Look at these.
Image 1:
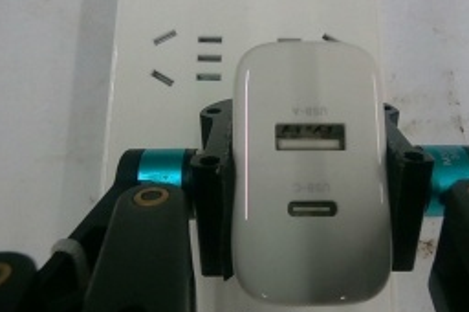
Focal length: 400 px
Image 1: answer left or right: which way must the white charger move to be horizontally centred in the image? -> left
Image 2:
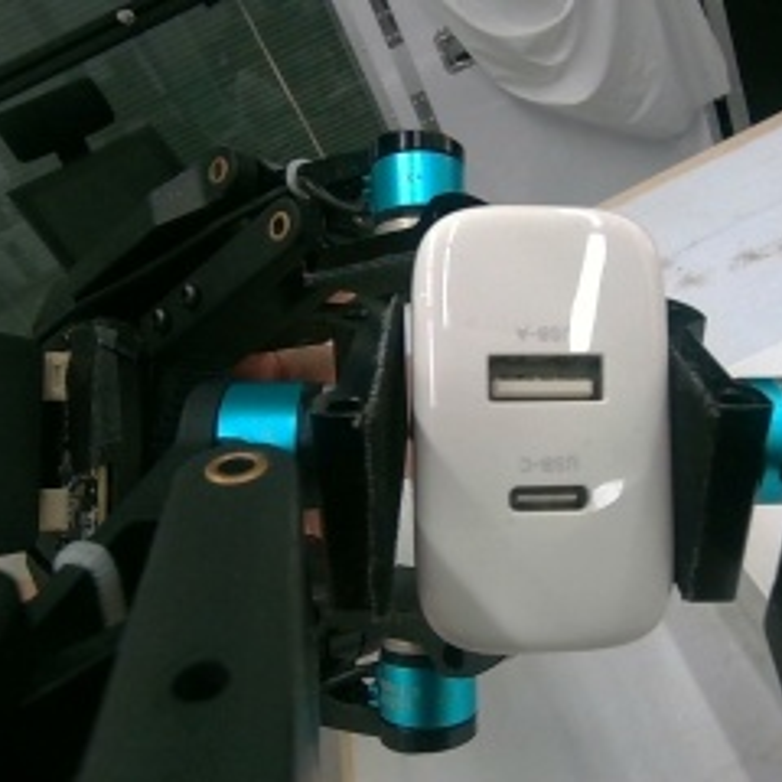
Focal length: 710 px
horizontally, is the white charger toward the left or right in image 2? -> right
